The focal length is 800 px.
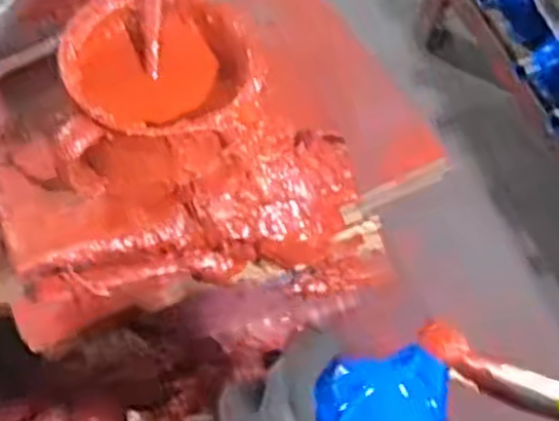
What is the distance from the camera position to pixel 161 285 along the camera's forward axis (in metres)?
0.637

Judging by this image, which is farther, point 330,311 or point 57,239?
point 330,311

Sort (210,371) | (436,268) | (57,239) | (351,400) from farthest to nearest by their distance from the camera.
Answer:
(436,268) > (210,371) > (57,239) > (351,400)

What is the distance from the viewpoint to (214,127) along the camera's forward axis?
57.1cm

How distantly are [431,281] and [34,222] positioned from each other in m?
0.569

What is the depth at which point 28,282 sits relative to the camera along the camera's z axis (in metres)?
0.598

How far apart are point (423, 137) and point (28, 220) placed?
377 millimetres

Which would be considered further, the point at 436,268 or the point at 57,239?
the point at 436,268

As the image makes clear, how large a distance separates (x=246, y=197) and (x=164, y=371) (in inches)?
14.40

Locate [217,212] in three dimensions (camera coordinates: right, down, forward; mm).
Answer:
(-48, 1, 613)

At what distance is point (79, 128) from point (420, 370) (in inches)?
10.96

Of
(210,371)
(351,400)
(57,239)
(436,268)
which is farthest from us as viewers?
(436,268)

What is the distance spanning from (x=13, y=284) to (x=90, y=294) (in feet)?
0.201

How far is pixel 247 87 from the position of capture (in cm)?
59.5

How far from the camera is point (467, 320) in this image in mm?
1029

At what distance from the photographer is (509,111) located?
1.280 m

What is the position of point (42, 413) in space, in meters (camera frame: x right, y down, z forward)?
(-0.268, 0.231, 0.885)

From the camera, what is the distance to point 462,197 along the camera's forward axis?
1.068m

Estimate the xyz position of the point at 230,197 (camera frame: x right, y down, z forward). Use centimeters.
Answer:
(-3.8, -1.0, 61.2)

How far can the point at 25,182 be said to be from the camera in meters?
0.624

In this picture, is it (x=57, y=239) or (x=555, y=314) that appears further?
(x=555, y=314)

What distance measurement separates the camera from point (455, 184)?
106.9 centimetres

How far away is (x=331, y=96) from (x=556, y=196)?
0.633m
